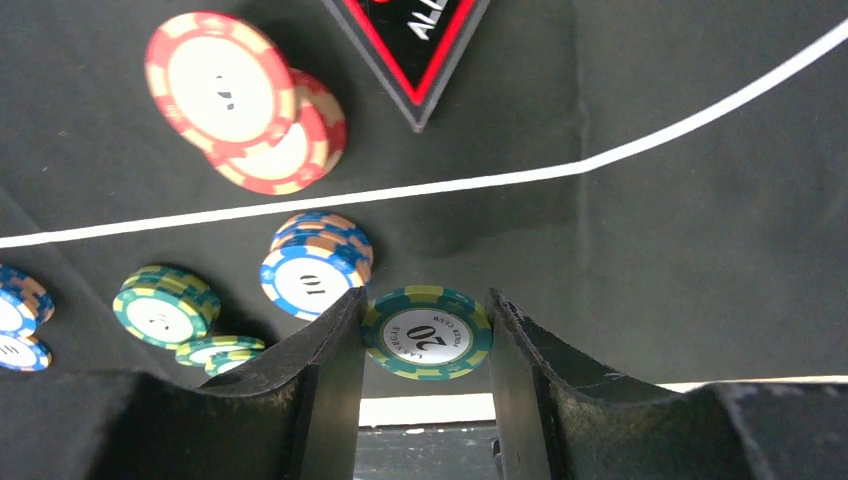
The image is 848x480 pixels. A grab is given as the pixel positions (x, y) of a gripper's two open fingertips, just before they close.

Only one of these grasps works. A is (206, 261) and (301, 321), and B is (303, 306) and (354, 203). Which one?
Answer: B

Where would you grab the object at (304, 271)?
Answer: [[270, 200], [354, 294]]

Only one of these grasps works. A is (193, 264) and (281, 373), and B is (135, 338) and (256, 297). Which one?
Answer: B

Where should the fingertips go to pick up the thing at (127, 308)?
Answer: [[102, 255], [258, 360]]

